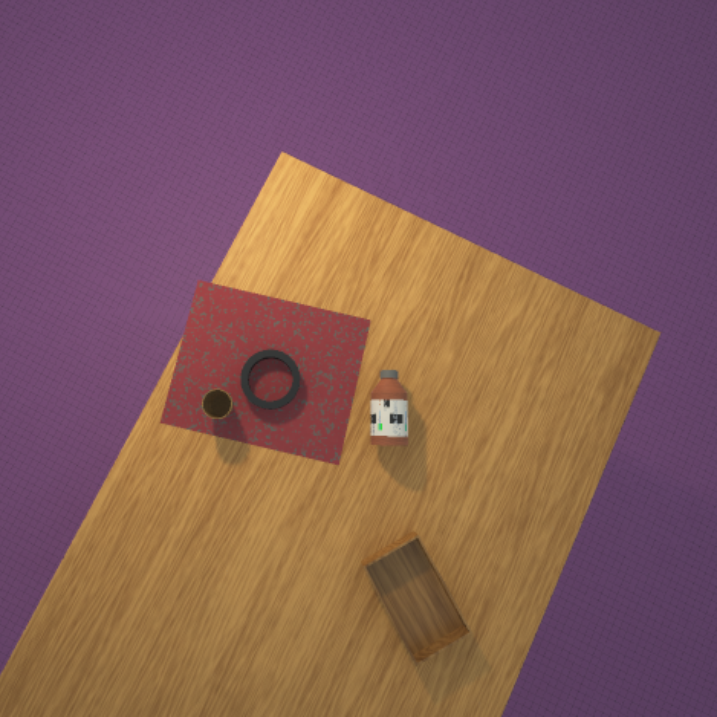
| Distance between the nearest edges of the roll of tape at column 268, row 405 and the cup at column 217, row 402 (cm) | 2.3 cm |
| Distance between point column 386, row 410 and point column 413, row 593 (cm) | 30.9 cm |
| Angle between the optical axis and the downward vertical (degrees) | 10° |
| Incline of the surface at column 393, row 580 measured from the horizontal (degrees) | 0° |
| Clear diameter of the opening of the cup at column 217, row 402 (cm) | 4.6 cm |
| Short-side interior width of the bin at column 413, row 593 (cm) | 9.6 cm |
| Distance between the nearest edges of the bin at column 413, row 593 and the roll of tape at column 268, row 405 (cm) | 28.9 cm |
